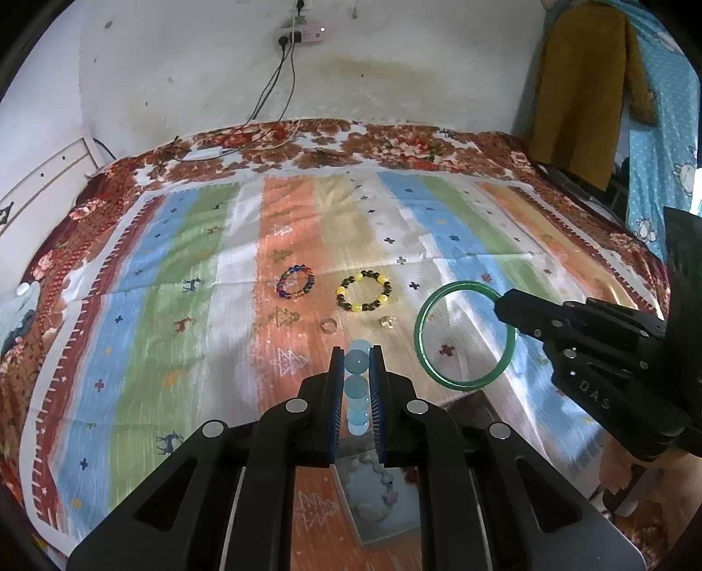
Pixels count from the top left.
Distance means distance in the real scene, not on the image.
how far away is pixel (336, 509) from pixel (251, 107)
114.9 cm
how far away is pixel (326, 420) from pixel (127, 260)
54.9 cm
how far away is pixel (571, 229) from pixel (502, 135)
62.2 cm
